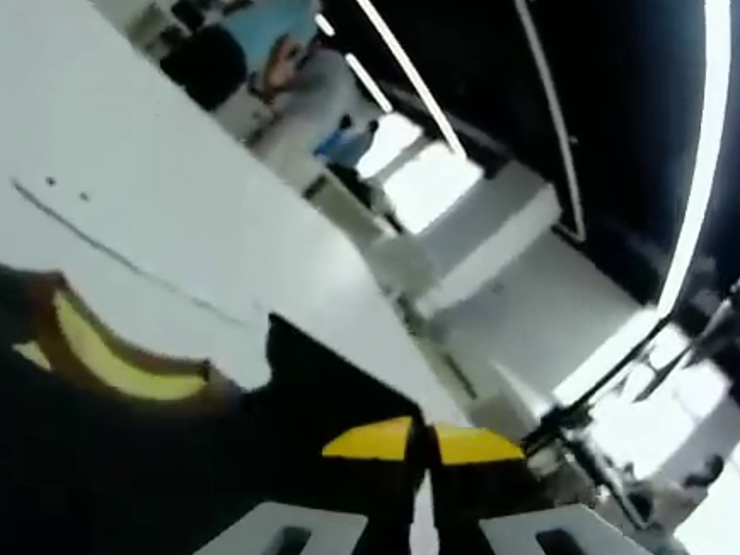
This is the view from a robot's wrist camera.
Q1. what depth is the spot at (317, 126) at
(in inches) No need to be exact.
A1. 72 in

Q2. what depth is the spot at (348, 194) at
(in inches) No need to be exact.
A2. 95 in

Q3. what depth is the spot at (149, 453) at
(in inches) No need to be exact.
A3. 5 in

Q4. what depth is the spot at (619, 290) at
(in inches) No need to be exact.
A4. 148 in

